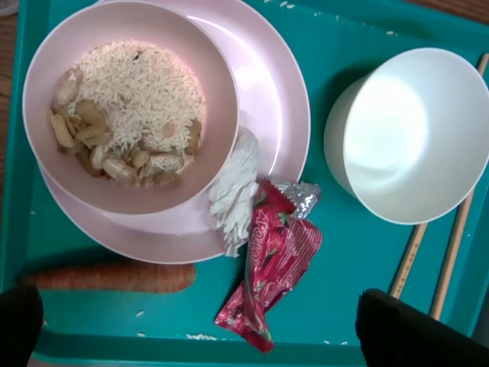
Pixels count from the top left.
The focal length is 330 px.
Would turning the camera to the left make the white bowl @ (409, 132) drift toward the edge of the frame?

yes

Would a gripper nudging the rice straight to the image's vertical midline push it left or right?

right

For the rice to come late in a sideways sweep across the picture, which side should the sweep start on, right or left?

right

